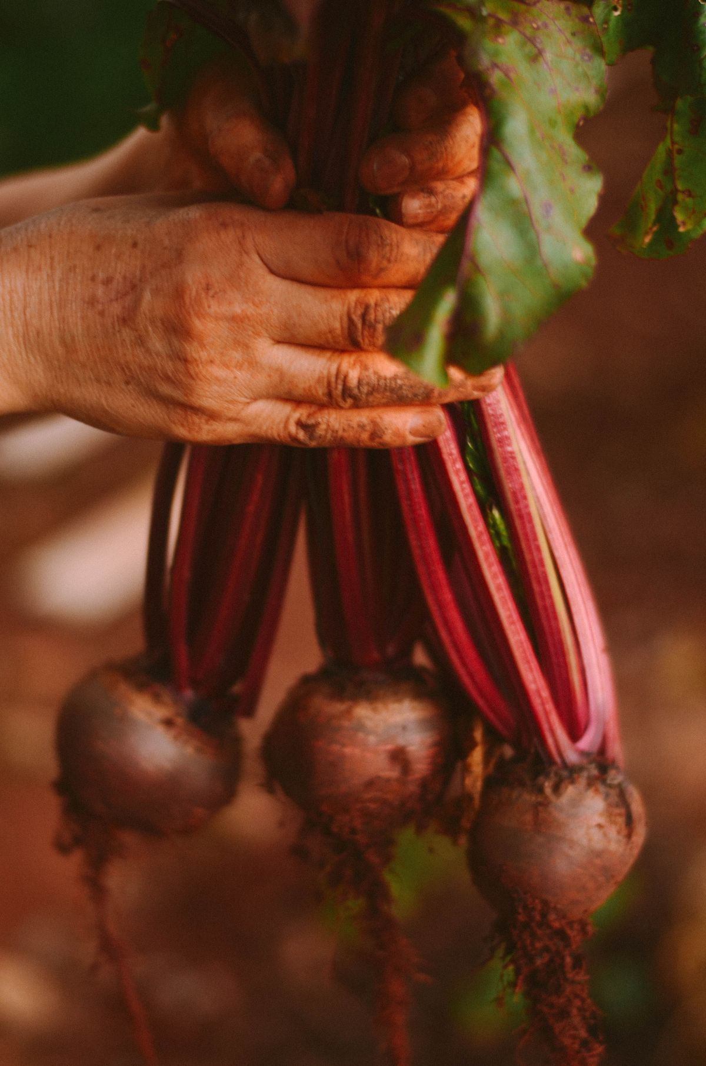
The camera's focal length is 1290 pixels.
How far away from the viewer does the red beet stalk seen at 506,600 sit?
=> 0.391 metres, roughly.
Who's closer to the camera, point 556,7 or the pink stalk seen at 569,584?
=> That's point 556,7.
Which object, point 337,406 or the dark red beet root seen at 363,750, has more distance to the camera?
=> That's the dark red beet root seen at 363,750.
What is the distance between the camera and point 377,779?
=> Depth: 0.413 metres.
